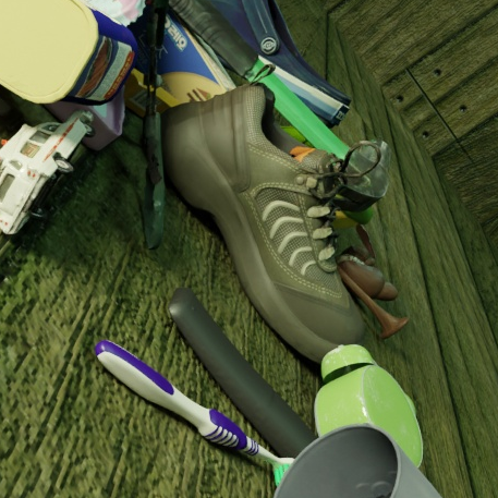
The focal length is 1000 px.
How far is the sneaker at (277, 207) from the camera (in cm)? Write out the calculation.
Opposite edges: (198, 100), (362, 340)
True size parallel to the image plane ≈ 22.2 cm
Size in the image = √((362 − 198)² + (340 − 100)²) = 291 px
Distance from the camera = focal length × true size ÷ size in the image = 1000 × 22.2 ÷ 291 = 76.3 cm
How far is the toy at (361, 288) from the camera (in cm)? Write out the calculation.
Opposite edges: (345, 249), (401, 329)
True size parallel to the image plane ≈ 9.9 cm
Size in the image = √((401 − 345)² + (329 − 249)²) = 98 px
Distance from the camera = focal length × true size ÷ size in the image = 1000 × 9.9 ÷ 98 = 101.0 cm
